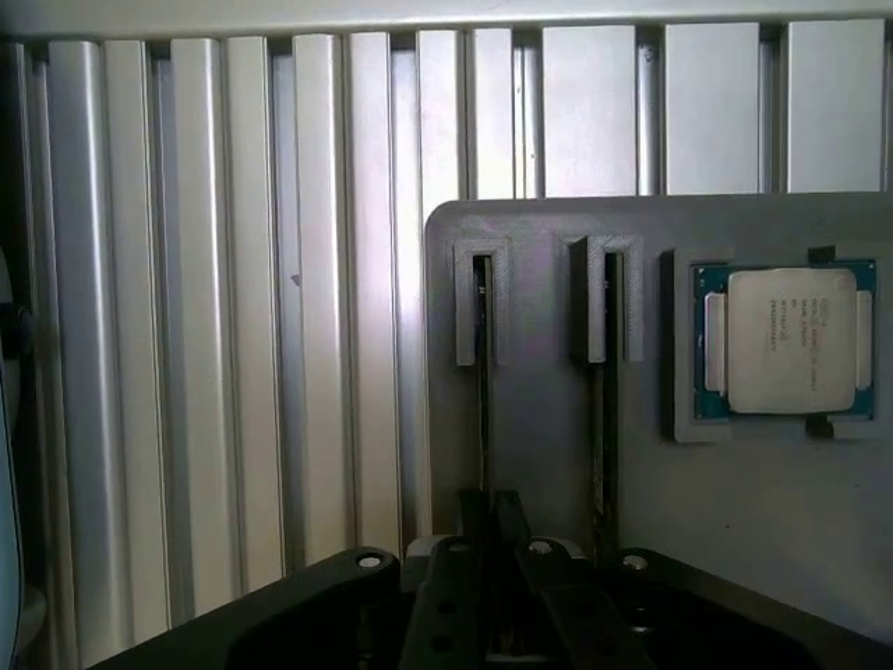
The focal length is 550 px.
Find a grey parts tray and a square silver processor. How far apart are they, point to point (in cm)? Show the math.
Grey parts tray: pixel (776, 503), depth ≈ 17.3 cm
Square silver processor: pixel (791, 314), depth ≈ 15.7 cm
Difference across the image ≈ 5.9 cm
Depth difference = 17.3 − 15.7 = 1.6 cm
Straight-line distance = √(difference across the image² + depth difference²) = √(5.9² + 1.6²) = 6.1 cm
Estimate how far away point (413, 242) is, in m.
0.180
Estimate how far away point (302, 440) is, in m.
0.185
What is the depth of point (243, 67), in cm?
17.8
